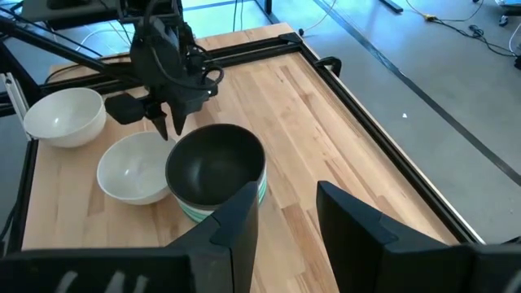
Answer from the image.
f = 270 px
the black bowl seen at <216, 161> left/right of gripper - Left.
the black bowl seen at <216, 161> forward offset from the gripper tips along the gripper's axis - 331 millimetres.
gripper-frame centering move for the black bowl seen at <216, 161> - Left by 97 millimetres, down by 131 millimetres.
